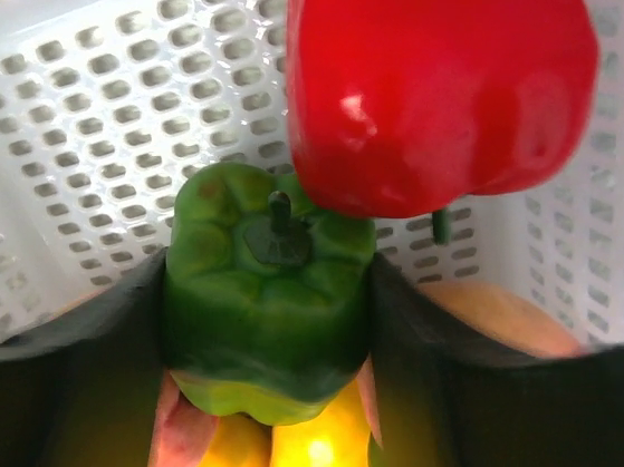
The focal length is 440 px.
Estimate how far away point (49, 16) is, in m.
0.14
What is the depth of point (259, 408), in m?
0.12
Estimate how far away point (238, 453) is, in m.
0.19
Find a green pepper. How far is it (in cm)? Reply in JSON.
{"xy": [266, 327], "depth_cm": 10.7}
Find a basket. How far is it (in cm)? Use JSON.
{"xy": [94, 70], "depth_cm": 15.5}
